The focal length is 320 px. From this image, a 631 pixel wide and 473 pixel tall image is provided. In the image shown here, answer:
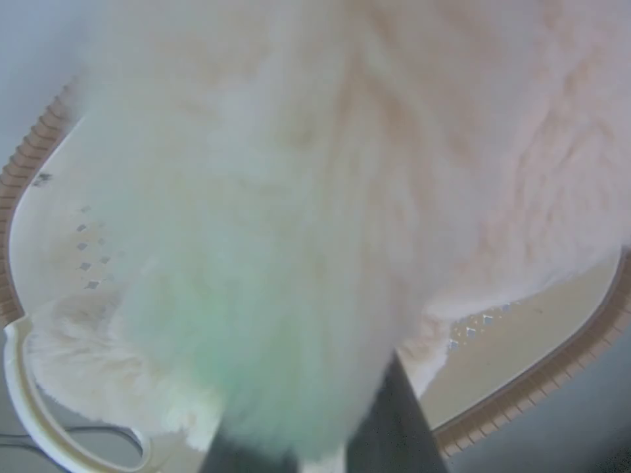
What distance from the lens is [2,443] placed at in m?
0.41

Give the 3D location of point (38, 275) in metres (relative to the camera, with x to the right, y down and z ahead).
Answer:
(-0.153, 0.022, 0.179)

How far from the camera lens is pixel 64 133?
16.2cm

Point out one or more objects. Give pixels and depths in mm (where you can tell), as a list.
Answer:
- plush toy (372, 165)
- basket (551, 368): 145 mm

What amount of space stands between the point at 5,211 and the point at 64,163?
3.8 centimetres

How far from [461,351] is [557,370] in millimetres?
50

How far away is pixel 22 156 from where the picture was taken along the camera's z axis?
0.16 metres

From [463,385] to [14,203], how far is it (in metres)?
0.25

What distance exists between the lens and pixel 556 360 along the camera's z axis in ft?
0.48

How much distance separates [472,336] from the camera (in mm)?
189

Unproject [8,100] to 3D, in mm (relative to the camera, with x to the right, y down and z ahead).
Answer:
(-197, -87, 202)

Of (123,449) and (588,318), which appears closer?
(588,318)

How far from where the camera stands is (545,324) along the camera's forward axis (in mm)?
160

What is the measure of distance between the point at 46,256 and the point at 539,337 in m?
0.27

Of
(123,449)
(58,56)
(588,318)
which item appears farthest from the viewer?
(123,449)

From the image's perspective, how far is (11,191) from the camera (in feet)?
0.54

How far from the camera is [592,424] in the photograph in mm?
303
